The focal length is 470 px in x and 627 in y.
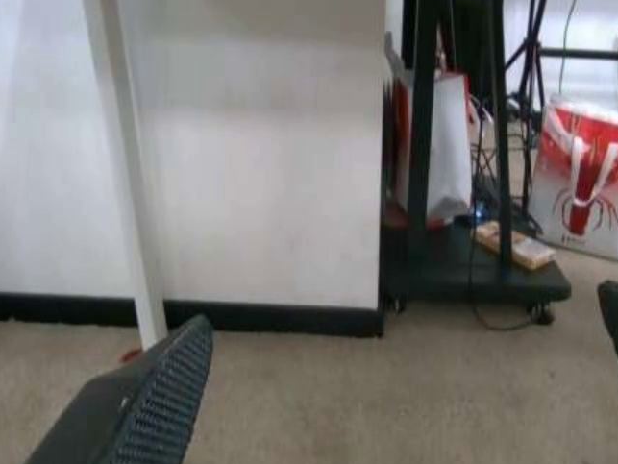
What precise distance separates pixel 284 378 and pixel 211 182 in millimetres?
299

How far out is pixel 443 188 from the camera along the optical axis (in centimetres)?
103.7

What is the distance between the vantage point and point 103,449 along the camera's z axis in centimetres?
7.5

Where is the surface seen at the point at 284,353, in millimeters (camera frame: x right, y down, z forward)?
(-43, 175, 898)

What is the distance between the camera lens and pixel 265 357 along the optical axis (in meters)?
0.889

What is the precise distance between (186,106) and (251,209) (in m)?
0.173

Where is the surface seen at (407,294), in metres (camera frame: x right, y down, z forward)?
(0.208, 0.100, 0.965)

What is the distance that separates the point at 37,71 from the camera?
34.42 inches

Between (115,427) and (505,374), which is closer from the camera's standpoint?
(115,427)

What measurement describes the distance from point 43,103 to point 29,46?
0.071 meters

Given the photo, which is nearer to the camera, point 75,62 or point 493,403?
point 493,403

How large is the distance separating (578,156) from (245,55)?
891 millimetres

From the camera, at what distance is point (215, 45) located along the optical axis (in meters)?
0.819

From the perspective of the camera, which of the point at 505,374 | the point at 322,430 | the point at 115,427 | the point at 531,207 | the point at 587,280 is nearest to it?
the point at 115,427

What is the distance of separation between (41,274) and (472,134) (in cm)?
106.2

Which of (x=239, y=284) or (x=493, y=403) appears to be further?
(x=239, y=284)

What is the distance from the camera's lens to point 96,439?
0.077 meters

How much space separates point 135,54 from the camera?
84.0cm

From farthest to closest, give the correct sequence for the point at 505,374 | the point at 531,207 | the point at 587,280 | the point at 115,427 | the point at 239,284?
the point at 531,207, the point at 587,280, the point at 239,284, the point at 505,374, the point at 115,427

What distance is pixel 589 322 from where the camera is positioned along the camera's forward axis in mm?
954

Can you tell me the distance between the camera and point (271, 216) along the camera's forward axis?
89.0cm

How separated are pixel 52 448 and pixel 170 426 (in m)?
0.022

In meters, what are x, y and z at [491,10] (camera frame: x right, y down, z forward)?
(0.347, -0.315, 0.873)
